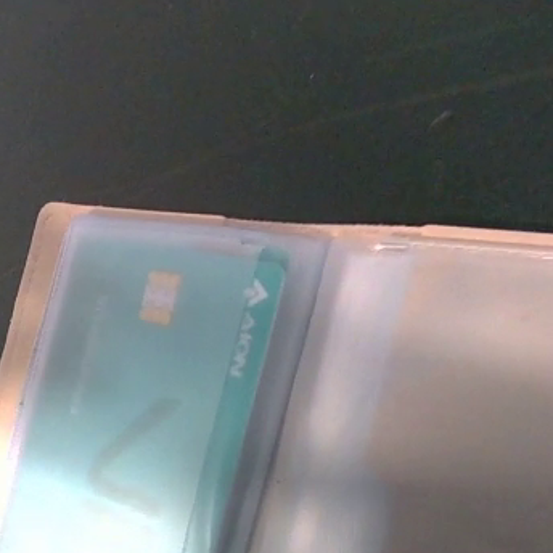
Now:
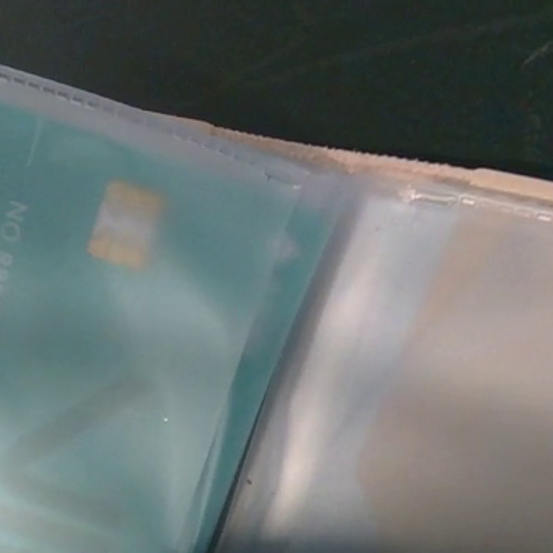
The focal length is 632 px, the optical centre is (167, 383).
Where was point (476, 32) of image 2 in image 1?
[399, 105]
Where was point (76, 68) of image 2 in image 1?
[112, 137]
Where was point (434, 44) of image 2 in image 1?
[371, 113]
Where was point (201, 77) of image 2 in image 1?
[207, 142]
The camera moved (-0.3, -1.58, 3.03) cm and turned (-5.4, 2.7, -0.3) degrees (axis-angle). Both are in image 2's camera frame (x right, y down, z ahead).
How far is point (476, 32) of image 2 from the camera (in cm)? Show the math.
Same point in image 1: (399, 105)
Lens distortion: small
Without the rotation = (399, 105) rotated by (5.4, -2.7, 0.3) degrees = (377, 37)
Parallax in x = 377 - 476 = -99 px
Pixels from centre = 377 - 167 = 210 px
Depth = (focal length * move right - pixels from centre * move ahead) / parallax = (632 * (-0.3) - 210 * 3.03) / (-99) = (-189.6 - 636.3) / (-99) = -825.9 / (-99) = 8.3 cm
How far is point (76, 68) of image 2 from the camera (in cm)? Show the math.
Same point in image 1: (112, 137)
Lens distortion: small
Without the rotation = (112, 137) rotated by (5.4, -2.7, 0.3) degrees = (80, 64)
Parallax in x = 80 - 76 = 4 px, too small to triangulate
Estimated depth ≈ 12.5 cm
